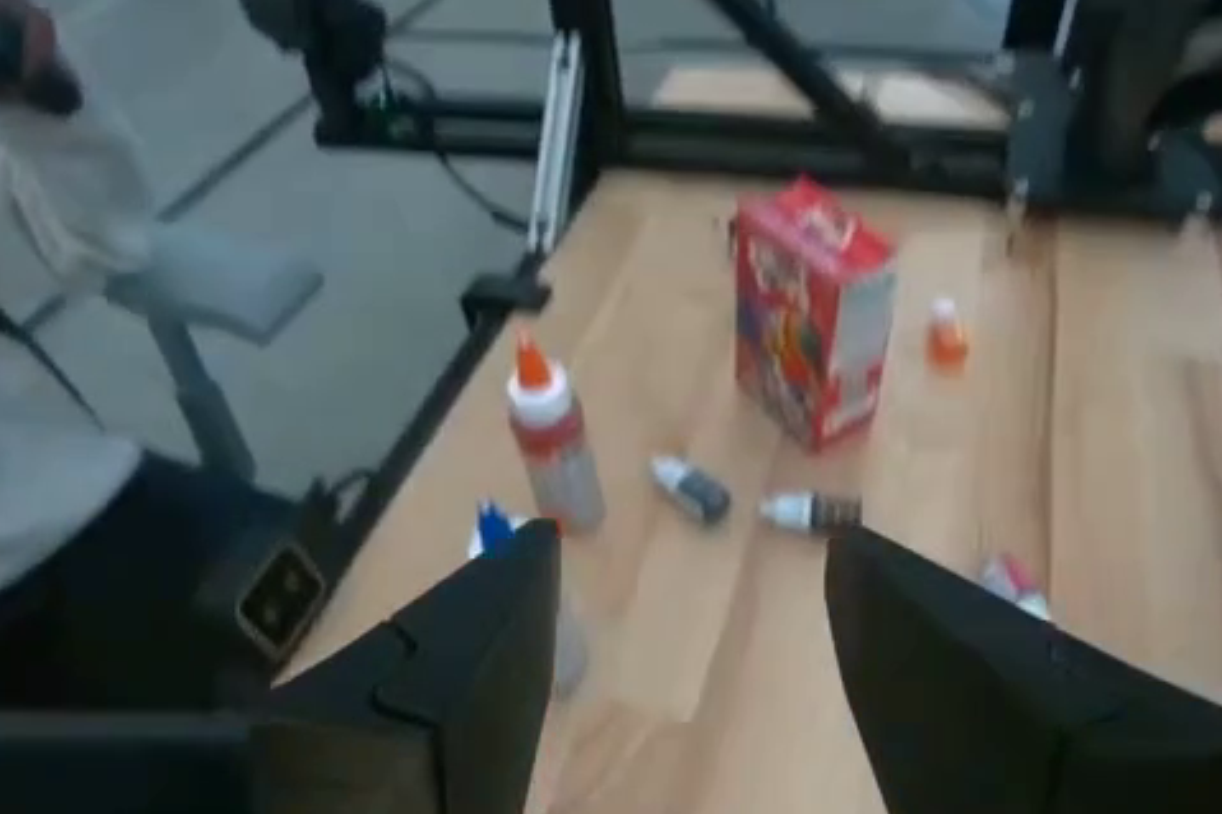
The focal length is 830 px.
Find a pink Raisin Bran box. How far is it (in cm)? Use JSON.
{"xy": [809, 256], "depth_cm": 37.2}
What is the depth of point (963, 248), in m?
0.547
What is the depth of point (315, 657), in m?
0.397
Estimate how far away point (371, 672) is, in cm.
6.5
